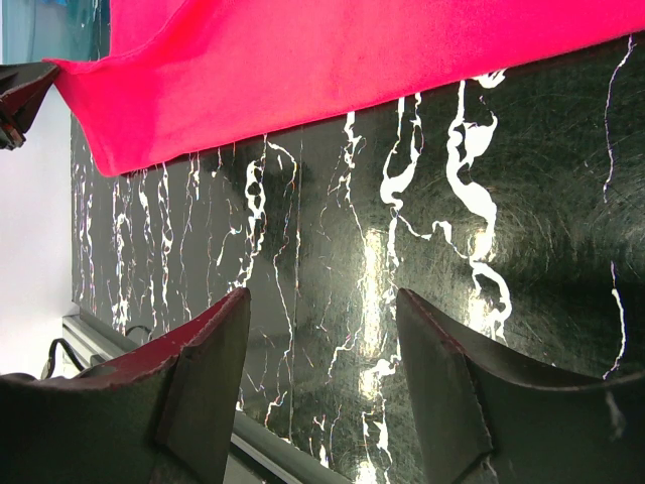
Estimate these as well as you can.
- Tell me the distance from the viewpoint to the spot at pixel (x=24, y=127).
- 407mm.
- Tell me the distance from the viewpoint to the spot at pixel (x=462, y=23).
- 179mm.
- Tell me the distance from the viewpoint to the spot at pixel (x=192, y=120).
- 354mm.
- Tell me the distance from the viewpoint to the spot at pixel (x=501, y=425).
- 61mm.
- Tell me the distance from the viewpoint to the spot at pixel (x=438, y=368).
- 95mm.
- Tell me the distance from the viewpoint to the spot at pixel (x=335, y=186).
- 242mm.
